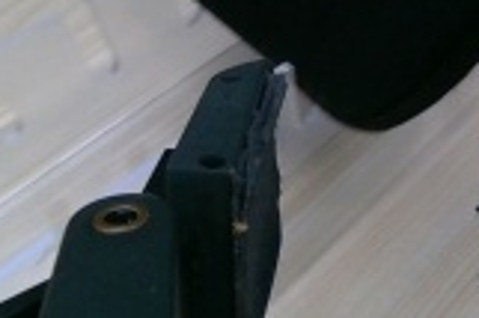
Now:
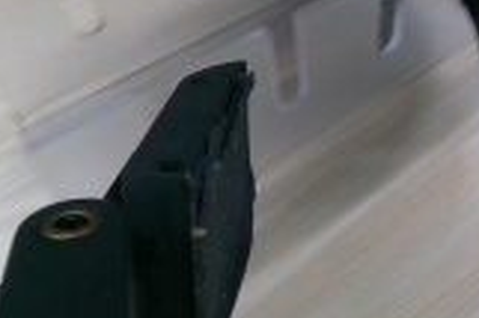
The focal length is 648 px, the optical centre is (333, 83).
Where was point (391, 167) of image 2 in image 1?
hidden
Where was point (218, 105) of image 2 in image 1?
on the gripper
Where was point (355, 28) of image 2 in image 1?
hidden
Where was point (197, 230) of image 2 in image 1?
on the gripper
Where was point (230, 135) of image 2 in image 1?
on the gripper
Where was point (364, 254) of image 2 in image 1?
out of view
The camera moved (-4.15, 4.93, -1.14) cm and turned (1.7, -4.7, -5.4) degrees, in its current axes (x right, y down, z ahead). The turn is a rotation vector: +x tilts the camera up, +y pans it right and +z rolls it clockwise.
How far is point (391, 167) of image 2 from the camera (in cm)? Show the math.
In image 1: hidden, so can't triangulate
Estimated depth ≈ 23.1 cm
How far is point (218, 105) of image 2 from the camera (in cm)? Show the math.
In image 1: it moves with the camera, so can't triangulate
Estimated depth ≈ 9.1 cm
